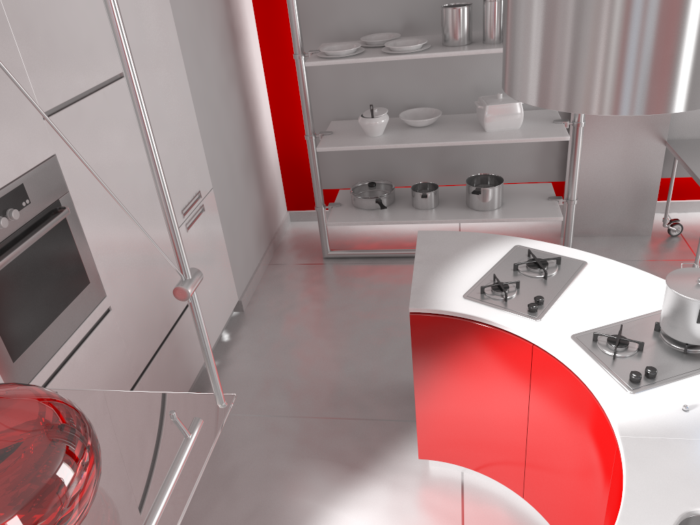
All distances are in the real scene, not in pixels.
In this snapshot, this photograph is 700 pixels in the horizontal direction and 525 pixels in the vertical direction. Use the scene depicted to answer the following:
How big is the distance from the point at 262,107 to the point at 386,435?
2562 millimetres

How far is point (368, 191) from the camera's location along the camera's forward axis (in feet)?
13.3

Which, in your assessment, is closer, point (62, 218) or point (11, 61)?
point (11, 61)

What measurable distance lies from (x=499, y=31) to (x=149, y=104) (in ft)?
6.23

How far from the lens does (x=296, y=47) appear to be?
364cm

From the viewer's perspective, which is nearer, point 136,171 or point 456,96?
point 136,171

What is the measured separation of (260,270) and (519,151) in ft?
6.40

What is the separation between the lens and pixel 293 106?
4.49m

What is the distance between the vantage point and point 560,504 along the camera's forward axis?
214cm

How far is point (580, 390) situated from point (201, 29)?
8.87 ft

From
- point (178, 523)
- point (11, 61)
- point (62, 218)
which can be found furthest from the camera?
point (62, 218)

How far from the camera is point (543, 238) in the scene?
170 inches

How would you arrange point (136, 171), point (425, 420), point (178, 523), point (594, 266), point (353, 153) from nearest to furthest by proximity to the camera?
1. point (178, 523)
2. point (594, 266)
3. point (425, 420)
4. point (136, 171)
5. point (353, 153)

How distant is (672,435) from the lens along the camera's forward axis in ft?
5.19

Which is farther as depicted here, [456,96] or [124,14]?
[456,96]

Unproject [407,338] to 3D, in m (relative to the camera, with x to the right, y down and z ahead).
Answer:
(0.33, 0.44, 3.48)

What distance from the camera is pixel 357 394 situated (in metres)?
3.12

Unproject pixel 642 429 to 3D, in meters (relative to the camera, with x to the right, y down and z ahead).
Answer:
(0.78, 0.44, 1.61)

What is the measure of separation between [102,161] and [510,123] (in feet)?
7.59

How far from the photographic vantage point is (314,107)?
4.16 m

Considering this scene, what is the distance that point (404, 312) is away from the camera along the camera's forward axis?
371 cm

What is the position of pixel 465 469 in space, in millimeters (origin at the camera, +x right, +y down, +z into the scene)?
(500, 894, 2613)

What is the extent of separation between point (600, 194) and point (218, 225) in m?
2.54
